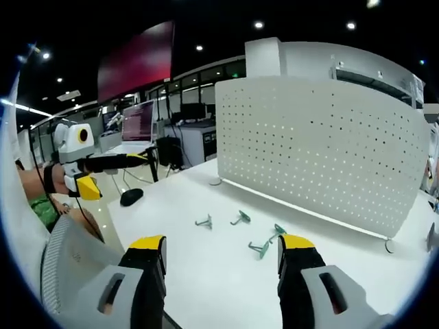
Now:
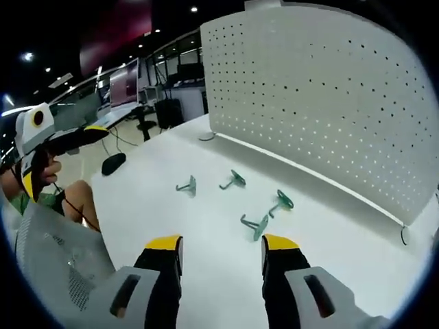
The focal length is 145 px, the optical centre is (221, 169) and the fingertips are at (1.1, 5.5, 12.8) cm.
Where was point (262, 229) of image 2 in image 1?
[265, 251]
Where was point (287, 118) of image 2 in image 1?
[283, 170]
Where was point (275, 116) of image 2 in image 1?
[274, 167]
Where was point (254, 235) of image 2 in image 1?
[259, 255]
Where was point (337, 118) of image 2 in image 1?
[328, 169]
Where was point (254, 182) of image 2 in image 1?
[257, 219]
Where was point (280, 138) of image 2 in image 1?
[277, 185]
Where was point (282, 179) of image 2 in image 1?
[279, 216]
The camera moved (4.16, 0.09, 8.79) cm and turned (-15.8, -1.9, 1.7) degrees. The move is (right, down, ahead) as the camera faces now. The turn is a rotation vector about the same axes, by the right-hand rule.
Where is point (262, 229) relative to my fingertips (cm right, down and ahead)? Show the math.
Same point in image 1: (265, 251)
Lens distortion: too large to triangulate
Estimated depth ~ 19.9 cm
Right of the camera ~ 6.1 cm
Down from the camera ~ 9.1 cm
Offset = (right, down, depth) - fingertips = (6.1, 9.1, 19.9) - (1.1, 5.5, 12.8) = (5.0, 3.6, 7.1) cm
Between the fingers? no
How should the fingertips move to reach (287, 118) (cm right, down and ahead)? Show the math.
Same point in image 1: (283, 170)
Lens distortion: too large to triangulate
Estimated depth ~ 27.8 cm
Right of the camera ~ 14.2 cm
Down from the camera ~ -10.9 cm
Offset = (right, down, depth) - fingertips = (14.2, -10.9, 27.8) - (1.1, 5.5, 12.8) = (13.1, -16.4, 15.0) cm
Between the fingers? no
